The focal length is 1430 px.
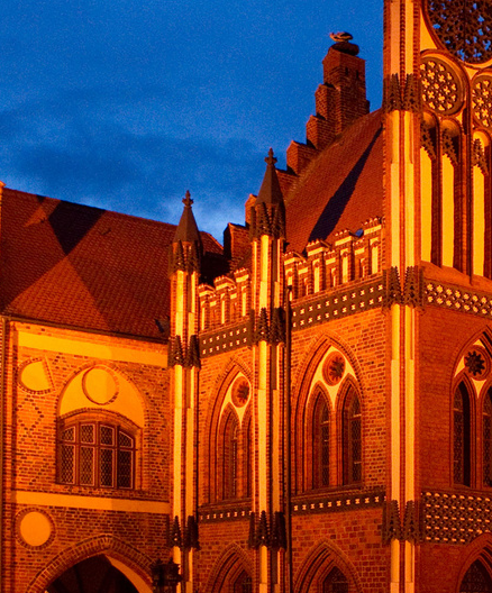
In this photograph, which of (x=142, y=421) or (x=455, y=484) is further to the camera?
(x=142, y=421)

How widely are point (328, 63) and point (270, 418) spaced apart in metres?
12.7

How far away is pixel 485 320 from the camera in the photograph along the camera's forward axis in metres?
31.5

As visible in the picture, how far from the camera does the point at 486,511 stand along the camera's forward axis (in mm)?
30961

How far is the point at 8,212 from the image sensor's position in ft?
128

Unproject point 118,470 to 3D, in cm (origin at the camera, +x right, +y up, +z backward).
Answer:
(-323, -439, -3710)

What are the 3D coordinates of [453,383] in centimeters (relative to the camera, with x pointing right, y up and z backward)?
(444, -187, -3069)

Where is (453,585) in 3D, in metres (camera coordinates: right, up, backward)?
(4.30, -5.99, -29.99)

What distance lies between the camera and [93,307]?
37392 millimetres

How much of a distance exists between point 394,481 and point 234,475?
726 centimetres

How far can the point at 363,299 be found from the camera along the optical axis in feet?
101

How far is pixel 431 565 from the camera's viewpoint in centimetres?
2974

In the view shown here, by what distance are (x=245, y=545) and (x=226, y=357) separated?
4613 mm

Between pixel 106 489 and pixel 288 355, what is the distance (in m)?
6.46

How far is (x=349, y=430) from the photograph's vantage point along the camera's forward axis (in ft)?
104

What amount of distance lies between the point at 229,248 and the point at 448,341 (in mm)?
12111

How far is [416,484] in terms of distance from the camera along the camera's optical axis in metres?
29.3

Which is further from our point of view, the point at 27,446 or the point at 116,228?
the point at 116,228

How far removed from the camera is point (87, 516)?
36.1 metres

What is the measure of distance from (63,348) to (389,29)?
11.6 m

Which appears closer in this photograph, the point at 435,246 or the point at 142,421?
the point at 435,246
